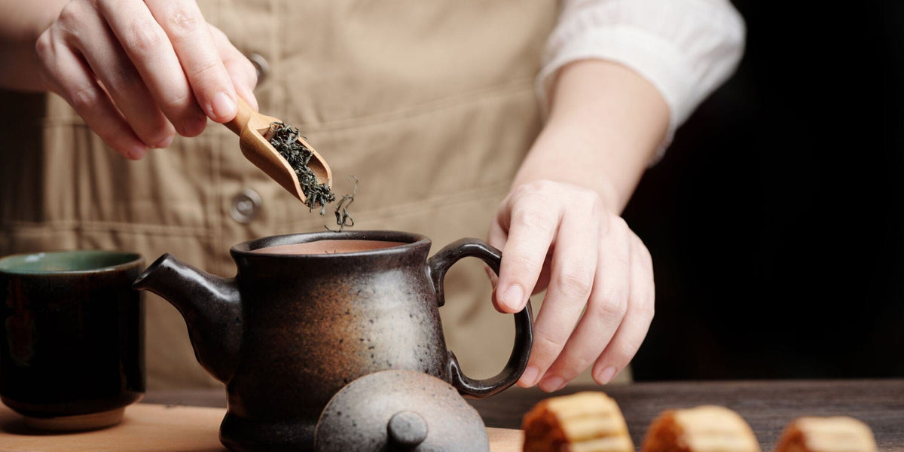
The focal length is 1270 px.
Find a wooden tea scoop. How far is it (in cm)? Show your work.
Location: (268, 154)
Edges: (234, 118), (331, 188)
Size in pixels = √((331 − 234)² + (188 − 118)²) = 120 px
True size ≈ 5.4 cm
Distance from the camera = focal length × true size ÷ size in pixels = 1270 × 5.4 ÷ 120 = 57.1 cm
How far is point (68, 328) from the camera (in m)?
0.578
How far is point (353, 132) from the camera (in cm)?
79.7
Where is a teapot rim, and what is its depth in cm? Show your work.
Location: (333, 235)
Edges: (230, 249), (429, 239)
Size in pixels = √((429 − 230)² + (249 − 239)²) = 199 px
True size ≈ 8.7 cm
Distance from the camera = focal length × true size ÷ size in pixels = 1270 × 8.7 ÷ 199 = 55.5 cm
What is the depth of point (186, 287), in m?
0.530
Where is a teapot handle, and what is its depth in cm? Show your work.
Location: (519, 320)
Edges: (459, 240), (502, 389)
Size in pixels = √((502 − 459)² + (389 − 240)²) = 155 px
True size ≈ 6.7 cm
Distance from the camera = focal length × true size ÷ size in pixels = 1270 × 6.7 ÷ 155 = 54.9 cm
